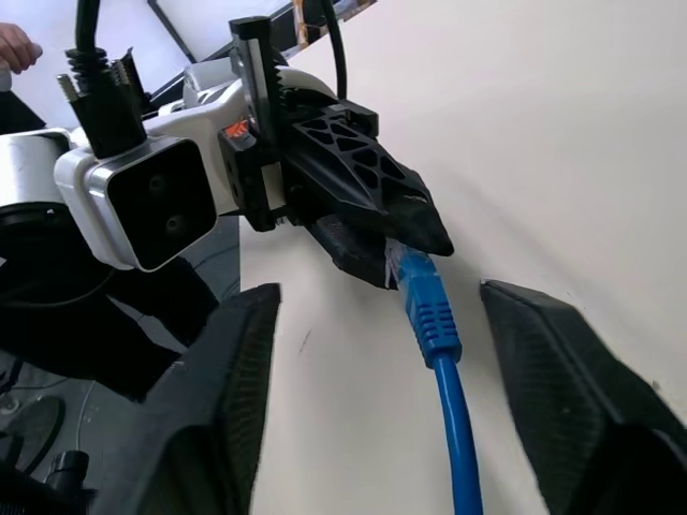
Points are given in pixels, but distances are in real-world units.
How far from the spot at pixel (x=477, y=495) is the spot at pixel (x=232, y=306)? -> roughly 6.2 centimeters
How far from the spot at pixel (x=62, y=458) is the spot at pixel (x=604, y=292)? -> roughly 77.9 centimeters
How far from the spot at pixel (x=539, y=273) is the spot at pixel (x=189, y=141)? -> roughly 15.8 centimeters
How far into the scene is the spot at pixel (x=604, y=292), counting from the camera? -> roughly 16.9 centimeters
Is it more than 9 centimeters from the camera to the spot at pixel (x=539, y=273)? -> yes
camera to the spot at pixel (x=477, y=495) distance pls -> roughly 8.4 centimeters
